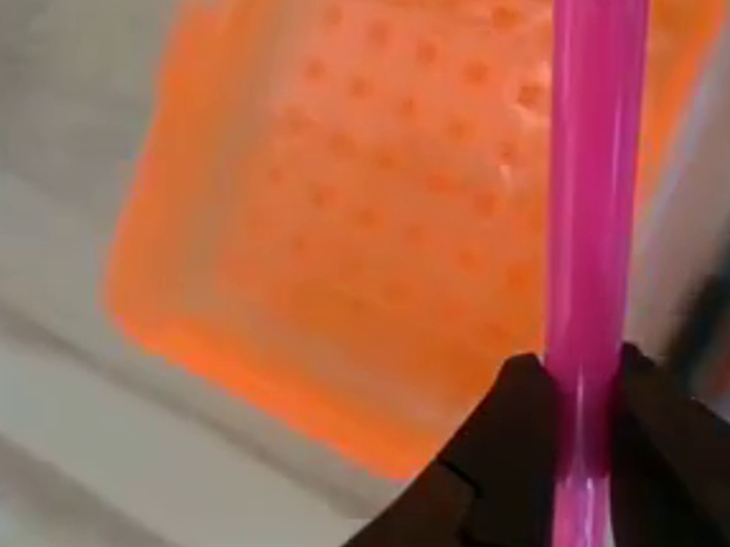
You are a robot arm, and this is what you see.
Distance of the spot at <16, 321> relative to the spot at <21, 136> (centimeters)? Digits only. 7
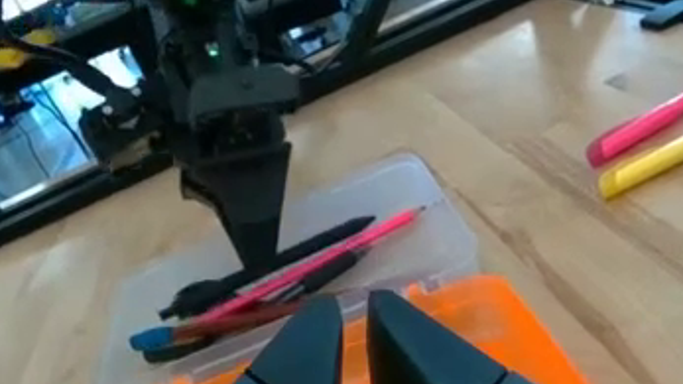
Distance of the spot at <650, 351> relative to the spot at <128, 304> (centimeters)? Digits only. 32
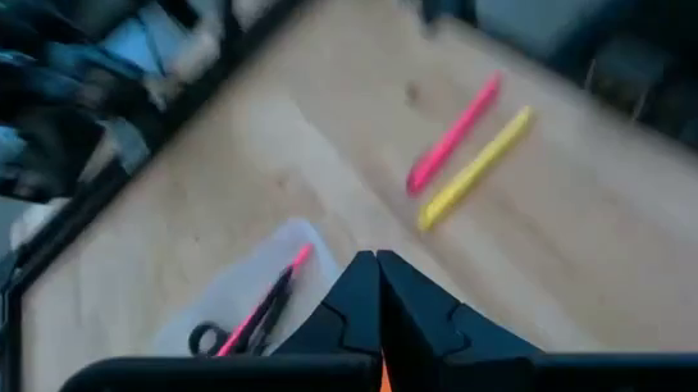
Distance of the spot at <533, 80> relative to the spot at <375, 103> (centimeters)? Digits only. 16
